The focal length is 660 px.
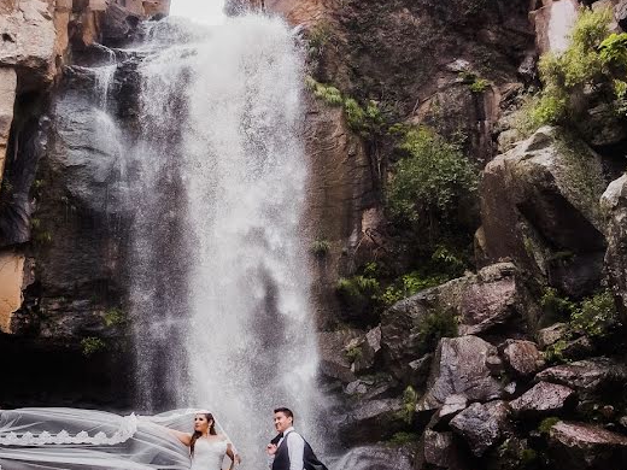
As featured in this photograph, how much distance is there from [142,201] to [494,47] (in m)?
10.4

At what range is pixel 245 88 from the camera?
18.2 metres

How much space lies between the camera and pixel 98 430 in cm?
720

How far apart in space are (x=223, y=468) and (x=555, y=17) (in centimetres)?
1470

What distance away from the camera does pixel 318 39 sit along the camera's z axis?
1880cm

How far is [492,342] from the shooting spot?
1257 cm

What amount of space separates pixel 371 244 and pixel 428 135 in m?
3.01

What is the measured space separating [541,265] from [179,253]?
802 cm

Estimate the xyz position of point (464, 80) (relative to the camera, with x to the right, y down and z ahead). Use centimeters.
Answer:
(390, -405, 1834)

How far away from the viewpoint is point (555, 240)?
43.5ft

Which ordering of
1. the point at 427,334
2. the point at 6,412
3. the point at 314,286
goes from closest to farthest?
the point at 6,412 < the point at 427,334 < the point at 314,286

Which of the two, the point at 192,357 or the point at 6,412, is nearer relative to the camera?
the point at 6,412

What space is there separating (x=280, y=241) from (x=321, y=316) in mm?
2110

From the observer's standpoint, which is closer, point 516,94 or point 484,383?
point 484,383

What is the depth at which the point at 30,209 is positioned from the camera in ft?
47.8

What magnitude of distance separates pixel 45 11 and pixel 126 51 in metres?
3.66

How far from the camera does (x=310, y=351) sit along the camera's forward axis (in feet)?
50.7

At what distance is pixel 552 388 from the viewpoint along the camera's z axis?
10636mm

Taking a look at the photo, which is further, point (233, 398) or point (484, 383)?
point (233, 398)

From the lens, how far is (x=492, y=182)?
14.3 m

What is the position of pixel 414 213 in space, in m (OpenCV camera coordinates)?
(2.33, -0.48, 16.15)

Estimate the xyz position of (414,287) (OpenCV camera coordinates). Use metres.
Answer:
(2.27, 1.22, 15.58)

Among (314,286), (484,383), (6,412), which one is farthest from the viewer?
(314,286)
